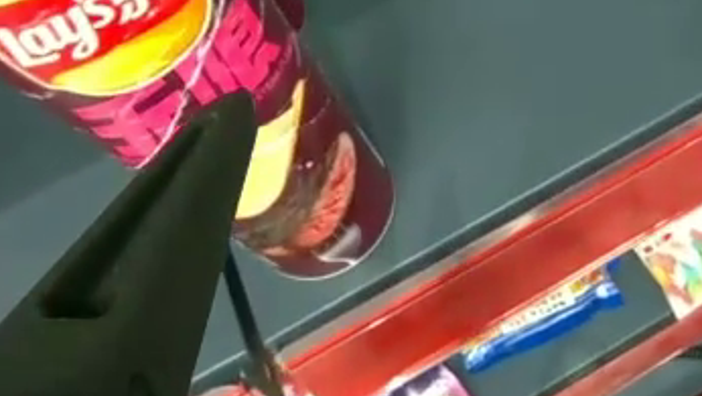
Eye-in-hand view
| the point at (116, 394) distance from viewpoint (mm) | 85 |
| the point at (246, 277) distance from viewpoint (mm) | 305 |
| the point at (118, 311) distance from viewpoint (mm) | 87 |
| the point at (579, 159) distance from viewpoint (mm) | 271 |
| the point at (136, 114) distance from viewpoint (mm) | 181 |
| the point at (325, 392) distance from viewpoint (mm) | 293 |
